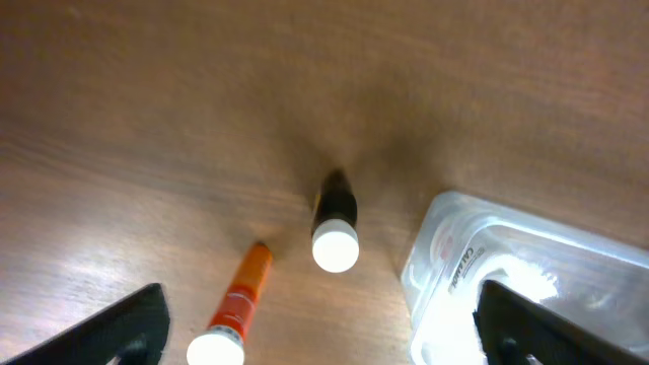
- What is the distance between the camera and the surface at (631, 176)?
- The camera sees the surface at (631, 176) at a depth of 12.1 in.
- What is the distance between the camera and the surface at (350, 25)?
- The camera sees the surface at (350, 25) at a depth of 11.1 in.
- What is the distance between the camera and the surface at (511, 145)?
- The camera sees the surface at (511, 145) at a depth of 11.9 in.
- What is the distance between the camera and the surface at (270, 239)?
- The camera sees the surface at (270, 239) at a depth of 12.9 in.
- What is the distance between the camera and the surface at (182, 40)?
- The camera sees the surface at (182, 40) at a depth of 11.3 in.
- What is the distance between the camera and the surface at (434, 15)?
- The camera sees the surface at (434, 15) at a depth of 10.9 in.
